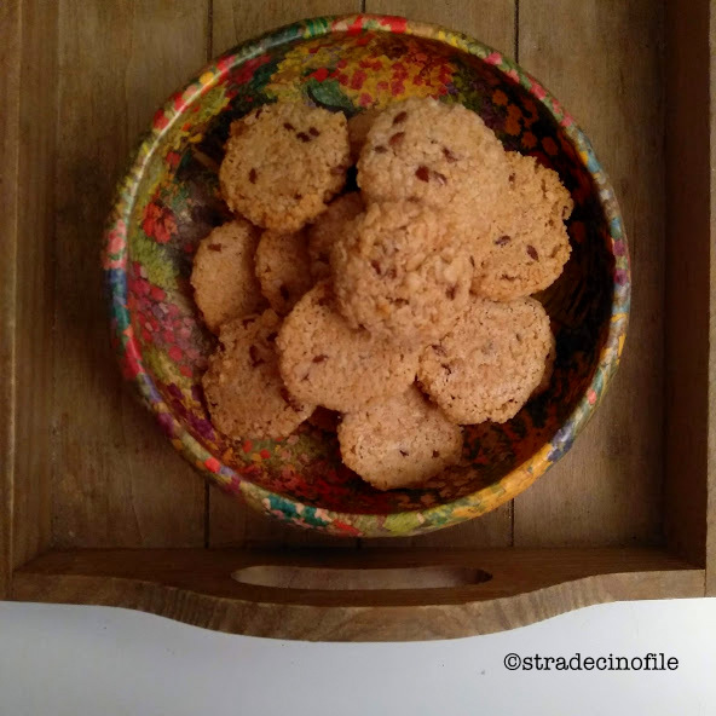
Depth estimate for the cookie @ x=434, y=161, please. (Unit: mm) 460 mm
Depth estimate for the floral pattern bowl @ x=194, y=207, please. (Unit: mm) 515 mm
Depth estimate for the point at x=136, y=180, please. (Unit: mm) 476 mm
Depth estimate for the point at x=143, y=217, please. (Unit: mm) 499 mm
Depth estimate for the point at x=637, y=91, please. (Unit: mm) 556 mm
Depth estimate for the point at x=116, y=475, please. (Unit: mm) 545 mm
